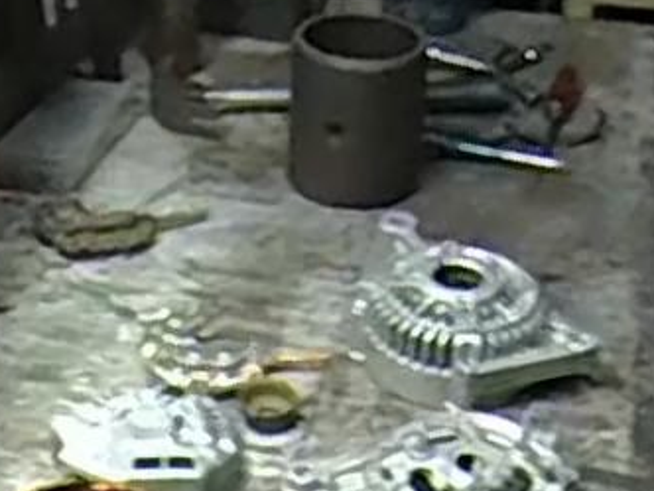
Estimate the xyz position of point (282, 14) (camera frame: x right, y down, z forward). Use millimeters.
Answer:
(-48, -250, 1519)

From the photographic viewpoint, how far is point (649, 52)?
59.71 inches

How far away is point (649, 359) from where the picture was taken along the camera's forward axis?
100.9 cm

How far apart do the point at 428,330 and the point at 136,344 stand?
212 millimetres

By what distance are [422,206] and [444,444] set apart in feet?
1.34

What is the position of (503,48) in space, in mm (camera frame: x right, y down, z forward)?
(191, -214, 1529)

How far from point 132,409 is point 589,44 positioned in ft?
2.73

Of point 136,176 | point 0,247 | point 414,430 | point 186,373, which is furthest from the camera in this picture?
point 136,176

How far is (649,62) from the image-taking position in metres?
1.49

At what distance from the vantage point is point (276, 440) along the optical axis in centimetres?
91.4

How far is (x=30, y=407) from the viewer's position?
0.93 meters

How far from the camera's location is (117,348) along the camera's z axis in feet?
3.27

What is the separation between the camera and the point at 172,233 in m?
1.14

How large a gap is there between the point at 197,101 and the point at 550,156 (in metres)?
0.34

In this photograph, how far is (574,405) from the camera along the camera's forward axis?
96.3 cm

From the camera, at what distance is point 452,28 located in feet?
5.04

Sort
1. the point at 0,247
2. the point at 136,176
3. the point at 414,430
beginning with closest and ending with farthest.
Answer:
the point at 414,430 → the point at 0,247 → the point at 136,176

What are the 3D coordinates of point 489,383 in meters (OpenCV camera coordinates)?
(0.109, 0.092, 0.931)

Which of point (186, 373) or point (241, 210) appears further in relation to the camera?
point (241, 210)

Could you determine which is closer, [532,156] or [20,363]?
[20,363]

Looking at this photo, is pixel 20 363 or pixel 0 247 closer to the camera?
pixel 20 363

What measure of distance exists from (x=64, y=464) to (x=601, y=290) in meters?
0.47

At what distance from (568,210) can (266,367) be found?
376 millimetres
